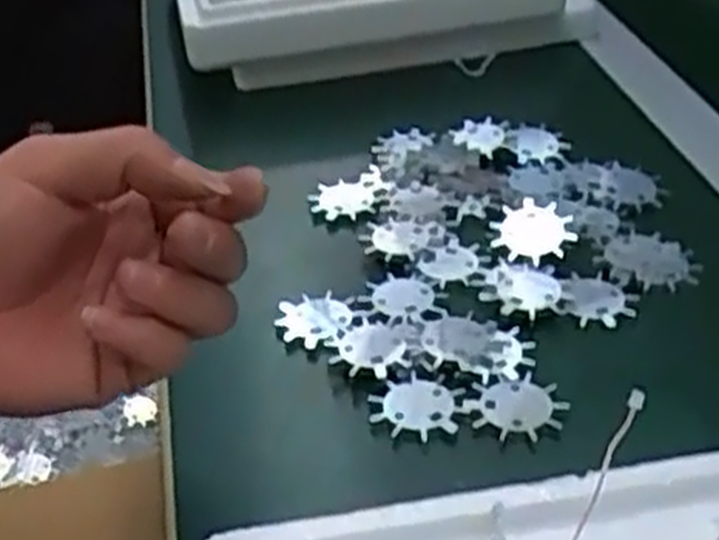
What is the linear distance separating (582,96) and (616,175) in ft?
0.57

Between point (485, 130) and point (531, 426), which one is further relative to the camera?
point (485, 130)

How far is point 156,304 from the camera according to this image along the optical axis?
343 millimetres

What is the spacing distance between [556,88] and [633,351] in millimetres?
320

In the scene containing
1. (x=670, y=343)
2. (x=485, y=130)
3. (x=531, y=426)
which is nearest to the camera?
(x=531, y=426)

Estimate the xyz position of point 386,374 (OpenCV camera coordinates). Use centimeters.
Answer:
(1.1, 4.4, 44.7)

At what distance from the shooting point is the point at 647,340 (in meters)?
0.47

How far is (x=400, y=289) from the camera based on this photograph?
0.50 m

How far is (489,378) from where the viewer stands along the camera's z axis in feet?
1.45

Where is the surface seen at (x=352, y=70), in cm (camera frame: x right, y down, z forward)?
(-0.5, -13.5, 71.5)

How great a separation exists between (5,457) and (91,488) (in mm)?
204

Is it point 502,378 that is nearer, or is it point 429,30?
point 502,378

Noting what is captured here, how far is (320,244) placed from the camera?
559 mm

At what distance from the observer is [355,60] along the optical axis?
70.6 centimetres

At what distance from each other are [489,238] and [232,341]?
13.9 centimetres

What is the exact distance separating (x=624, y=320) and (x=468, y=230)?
99 millimetres

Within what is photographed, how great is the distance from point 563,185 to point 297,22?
7.89 inches

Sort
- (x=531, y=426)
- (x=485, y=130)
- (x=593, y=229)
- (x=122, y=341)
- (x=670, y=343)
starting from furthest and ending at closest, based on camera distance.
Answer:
(x=485, y=130), (x=593, y=229), (x=670, y=343), (x=531, y=426), (x=122, y=341)

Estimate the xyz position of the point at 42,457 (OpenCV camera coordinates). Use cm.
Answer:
(-27.8, 16.4, 90.1)

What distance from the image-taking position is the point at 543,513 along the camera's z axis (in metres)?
0.36

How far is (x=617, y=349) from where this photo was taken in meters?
0.46

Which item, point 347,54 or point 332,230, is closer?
point 332,230

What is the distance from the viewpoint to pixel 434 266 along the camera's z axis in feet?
1.70
